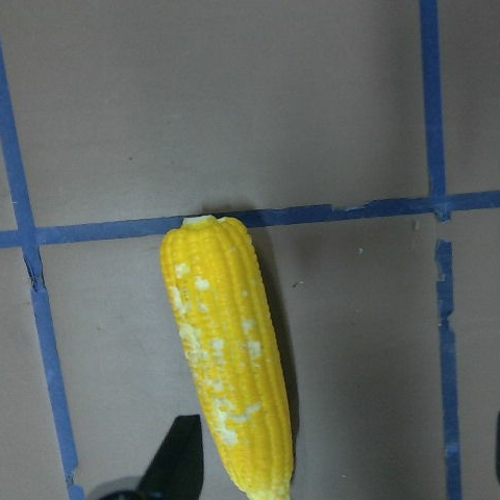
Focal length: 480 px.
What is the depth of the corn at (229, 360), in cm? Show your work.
True span ~ 4.7 cm
Edge pixels: (191, 370), (278, 349)
Apparent span = sqrt((278 - 191)**2 + (370 - 349)**2) = 89 px
Depth = focal length * true span / apparent span = 480 * 4.7 / 89 = 25.3 cm
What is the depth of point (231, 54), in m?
0.266
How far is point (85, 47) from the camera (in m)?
0.264
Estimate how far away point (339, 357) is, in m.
0.298
